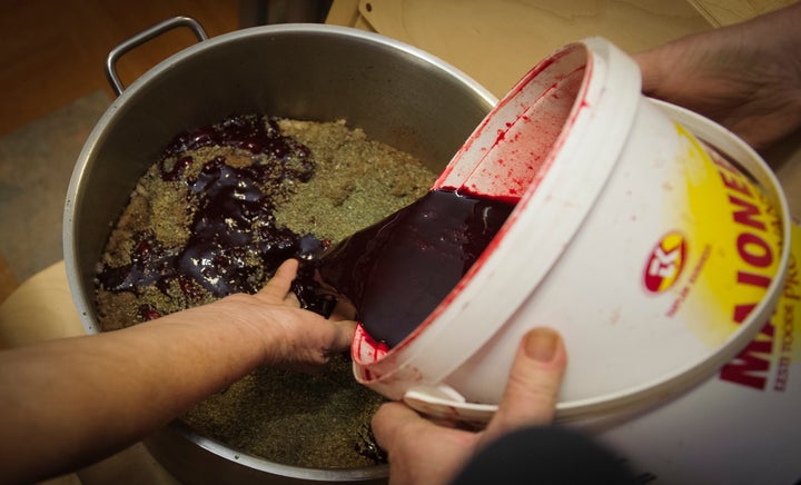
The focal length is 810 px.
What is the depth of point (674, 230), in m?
0.513
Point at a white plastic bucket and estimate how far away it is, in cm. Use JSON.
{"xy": [596, 249], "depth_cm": 50.7}
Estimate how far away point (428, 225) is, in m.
0.714
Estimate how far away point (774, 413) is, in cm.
51.5
